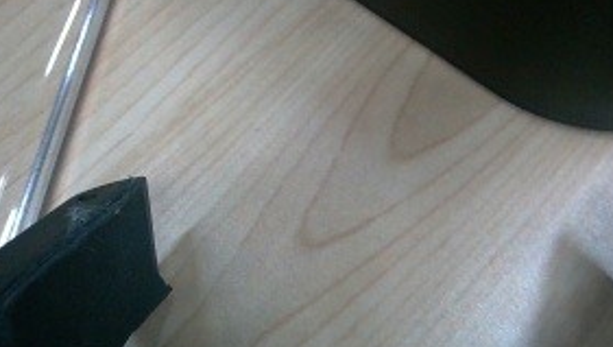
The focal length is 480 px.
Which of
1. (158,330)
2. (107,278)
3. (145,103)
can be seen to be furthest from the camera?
(145,103)

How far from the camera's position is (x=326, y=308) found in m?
0.092

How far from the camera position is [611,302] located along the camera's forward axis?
0.088 m

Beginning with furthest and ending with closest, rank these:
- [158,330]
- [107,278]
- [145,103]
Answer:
[145,103], [158,330], [107,278]

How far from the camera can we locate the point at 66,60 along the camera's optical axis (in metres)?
0.123

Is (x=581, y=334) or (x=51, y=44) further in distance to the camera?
(x=51, y=44)

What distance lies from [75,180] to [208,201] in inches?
1.21

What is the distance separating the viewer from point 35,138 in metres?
0.114

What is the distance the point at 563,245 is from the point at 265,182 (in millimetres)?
65

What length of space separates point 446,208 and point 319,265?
2.9cm

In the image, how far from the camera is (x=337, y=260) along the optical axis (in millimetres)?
96

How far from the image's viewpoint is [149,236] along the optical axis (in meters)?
0.082

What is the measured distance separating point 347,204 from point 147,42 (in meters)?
0.067

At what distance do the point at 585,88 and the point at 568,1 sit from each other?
0.021 metres

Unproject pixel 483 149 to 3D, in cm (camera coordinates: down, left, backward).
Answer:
(-0.5, -4.0, -10.4)

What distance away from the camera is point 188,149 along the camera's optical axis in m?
0.110

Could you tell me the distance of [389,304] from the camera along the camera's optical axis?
3.61 inches

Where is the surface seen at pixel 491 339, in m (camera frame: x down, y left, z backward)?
(0.032, -0.036, -0.087)

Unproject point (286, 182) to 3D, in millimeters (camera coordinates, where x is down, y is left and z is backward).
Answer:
(2, 4, -105)

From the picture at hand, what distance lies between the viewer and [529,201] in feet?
0.322

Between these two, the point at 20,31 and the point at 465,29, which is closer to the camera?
the point at 465,29

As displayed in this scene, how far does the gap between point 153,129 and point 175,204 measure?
20 mm

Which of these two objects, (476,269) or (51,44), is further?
(51,44)
